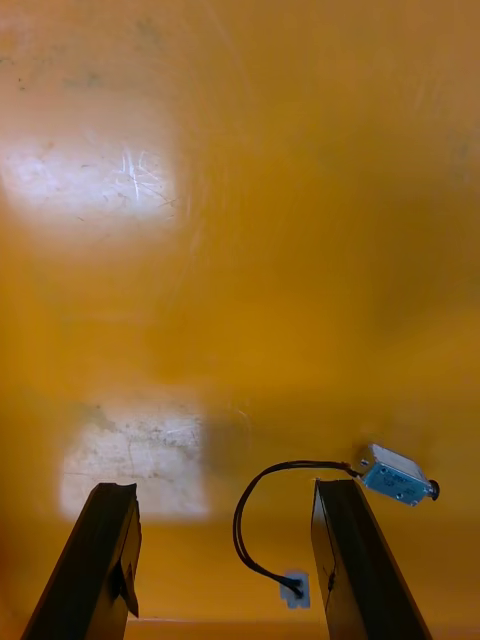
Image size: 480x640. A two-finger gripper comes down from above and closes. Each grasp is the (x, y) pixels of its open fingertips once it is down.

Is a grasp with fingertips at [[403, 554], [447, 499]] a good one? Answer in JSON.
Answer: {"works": false, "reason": "misses"}

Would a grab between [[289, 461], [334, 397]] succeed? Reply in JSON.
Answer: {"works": false, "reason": "misses"}

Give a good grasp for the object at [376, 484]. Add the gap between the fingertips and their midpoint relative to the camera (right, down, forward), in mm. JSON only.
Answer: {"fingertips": [[363, 504], [416, 428]], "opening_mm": 34, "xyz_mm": [53, 53, 131]}

